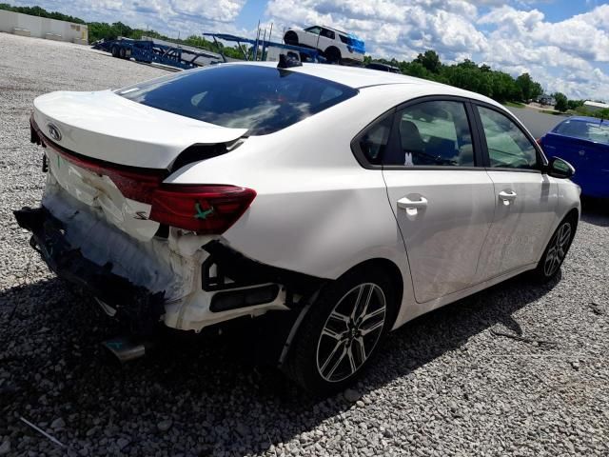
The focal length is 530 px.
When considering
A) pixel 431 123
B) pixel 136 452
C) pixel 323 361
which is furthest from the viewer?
pixel 431 123

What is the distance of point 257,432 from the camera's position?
252cm

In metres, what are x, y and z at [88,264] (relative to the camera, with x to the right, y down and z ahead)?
(-1.01, 0.17, 2.47)

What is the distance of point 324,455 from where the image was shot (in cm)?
247

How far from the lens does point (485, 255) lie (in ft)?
11.9

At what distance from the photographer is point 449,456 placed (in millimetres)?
2637

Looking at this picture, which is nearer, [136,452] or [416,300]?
[136,452]

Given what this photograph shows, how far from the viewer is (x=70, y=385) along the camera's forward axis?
8.52 feet

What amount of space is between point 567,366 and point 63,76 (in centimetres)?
1603

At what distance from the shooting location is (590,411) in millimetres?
3211

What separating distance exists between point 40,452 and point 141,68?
84.8ft

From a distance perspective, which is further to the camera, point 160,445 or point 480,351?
point 480,351

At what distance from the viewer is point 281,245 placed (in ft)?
7.34

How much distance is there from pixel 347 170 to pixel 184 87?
1.22 m

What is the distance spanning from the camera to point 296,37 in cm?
2811

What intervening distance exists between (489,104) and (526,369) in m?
1.87

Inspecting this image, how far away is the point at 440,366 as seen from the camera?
133 inches

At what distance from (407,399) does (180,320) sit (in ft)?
4.83

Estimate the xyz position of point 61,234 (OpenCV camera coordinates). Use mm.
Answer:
(-1248, 32, 2717)

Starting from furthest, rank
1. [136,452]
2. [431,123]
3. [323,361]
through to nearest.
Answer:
1. [431,123]
2. [323,361]
3. [136,452]

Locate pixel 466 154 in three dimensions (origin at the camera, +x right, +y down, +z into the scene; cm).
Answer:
(105, -48, 342)

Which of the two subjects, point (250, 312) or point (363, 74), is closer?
point (250, 312)

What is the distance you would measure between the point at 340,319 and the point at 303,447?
629 millimetres
